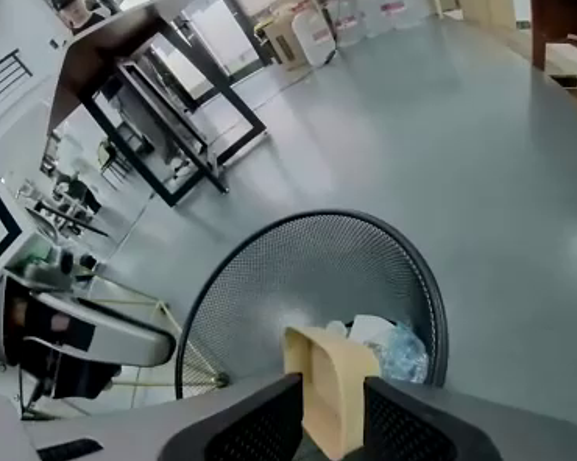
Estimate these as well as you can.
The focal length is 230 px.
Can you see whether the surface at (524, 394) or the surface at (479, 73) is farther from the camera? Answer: the surface at (479, 73)
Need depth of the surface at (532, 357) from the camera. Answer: about 19.8 centimetres
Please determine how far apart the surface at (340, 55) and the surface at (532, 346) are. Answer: about 223.8 centimetres
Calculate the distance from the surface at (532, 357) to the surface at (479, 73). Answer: about 104.1 centimetres
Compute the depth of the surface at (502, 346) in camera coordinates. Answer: about 23.5 centimetres
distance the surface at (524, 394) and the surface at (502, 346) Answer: about 8.0 centimetres
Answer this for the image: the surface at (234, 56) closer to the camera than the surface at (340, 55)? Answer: no
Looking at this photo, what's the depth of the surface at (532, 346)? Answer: about 20.7 centimetres
